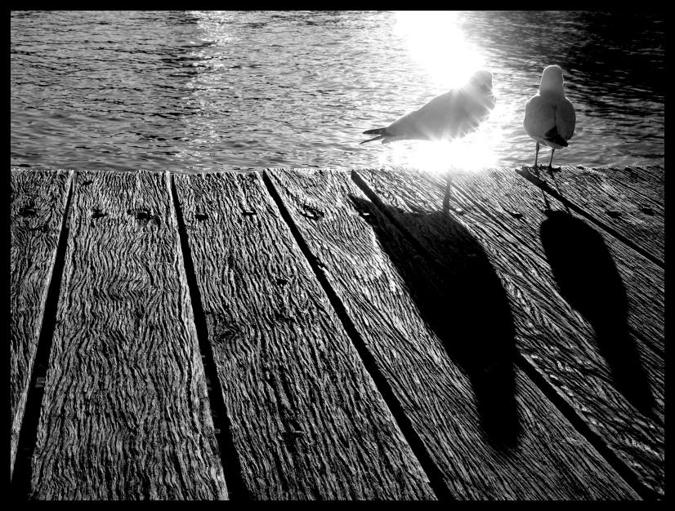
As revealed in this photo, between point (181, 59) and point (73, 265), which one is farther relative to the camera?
point (181, 59)

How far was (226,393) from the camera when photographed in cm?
141

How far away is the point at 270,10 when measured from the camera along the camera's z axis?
36.4 feet

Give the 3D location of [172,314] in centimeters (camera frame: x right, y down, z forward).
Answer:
(-42, 15, 168)

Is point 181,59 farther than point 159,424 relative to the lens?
Yes

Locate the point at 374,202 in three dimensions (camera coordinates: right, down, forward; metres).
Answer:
(0.14, -0.20, 2.48)

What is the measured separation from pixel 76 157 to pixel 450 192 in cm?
403

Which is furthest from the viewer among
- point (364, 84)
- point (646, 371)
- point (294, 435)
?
point (364, 84)

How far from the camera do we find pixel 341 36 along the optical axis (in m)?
10.0

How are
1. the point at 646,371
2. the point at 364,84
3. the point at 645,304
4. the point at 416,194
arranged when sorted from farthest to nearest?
the point at 364,84
the point at 416,194
the point at 645,304
the point at 646,371

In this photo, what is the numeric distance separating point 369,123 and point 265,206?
422cm

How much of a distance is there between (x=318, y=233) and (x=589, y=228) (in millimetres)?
976

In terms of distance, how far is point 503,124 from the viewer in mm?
6664

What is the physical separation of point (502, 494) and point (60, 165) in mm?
5160

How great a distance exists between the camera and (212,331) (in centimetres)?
162

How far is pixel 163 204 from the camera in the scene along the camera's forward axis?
2346 mm

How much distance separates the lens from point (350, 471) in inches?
48.6

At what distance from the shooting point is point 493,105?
4102 mm

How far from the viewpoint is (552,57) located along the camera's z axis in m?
8.72

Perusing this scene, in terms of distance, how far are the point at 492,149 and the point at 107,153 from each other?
3435 millimetres

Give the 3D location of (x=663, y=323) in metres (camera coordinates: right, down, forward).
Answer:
(0.86, 0.18, 1.77)

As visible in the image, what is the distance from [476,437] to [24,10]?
11708mm

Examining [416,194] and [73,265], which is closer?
[73,265]
